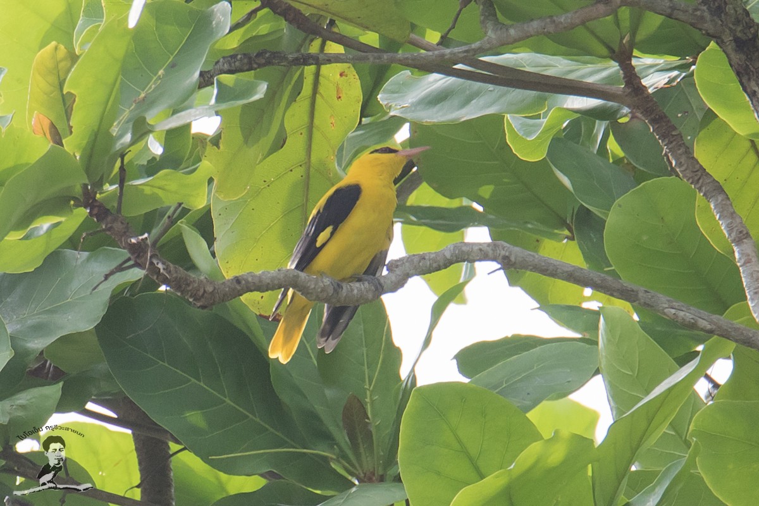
How wide is the perched bird seen at 343,243, for grasping purposes? Reply in plain English.
=> In reality, the perched bird seen at 343,243 is 0.09 meters wide.
